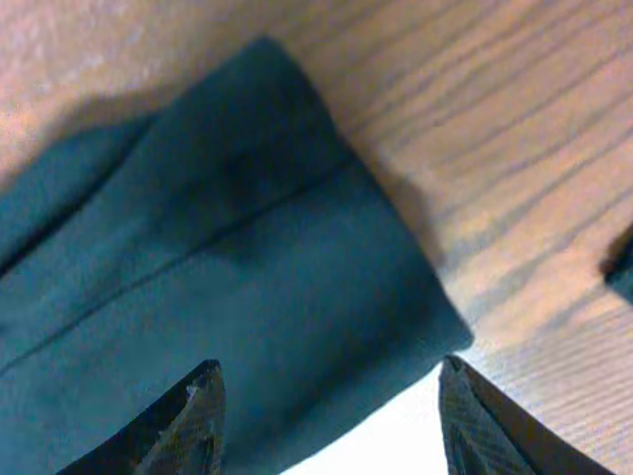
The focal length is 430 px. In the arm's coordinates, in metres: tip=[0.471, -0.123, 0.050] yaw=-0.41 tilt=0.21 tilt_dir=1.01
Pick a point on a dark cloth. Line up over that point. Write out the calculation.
Dark cloth: at (195, 239)
Going straight down, the gripper lands at: (323, 300)
Offset right in the picture ~ -0.042 m
Offset up in the picture ~ 0.022 m
Picture right, in the arm's axes = (cos(yaw), sin(yaw)) = (cos(-0.41), sin(-0.41)) = (0.917, -0.399)
Picture up, in the arm's axes = (-sin(yaw), cos(yaw)) = (0.399, 0.917)
Move = offset right * picture right + offset up * picture up = -0.042 * (0.917, -0.399) + 0.022 * (0.399, 0.917) = (-0.030, 0.037) m
Target = tip + move = (0.471, -0.123) + (-0.030, 0.037) = (0.441, -0.086) m
Distance to move = sqrt((-0.030)**2 + 0.037**2) = 0.048 m
Lined up before moving (within 0.02 m)? 0.048 >= 0.02, so no
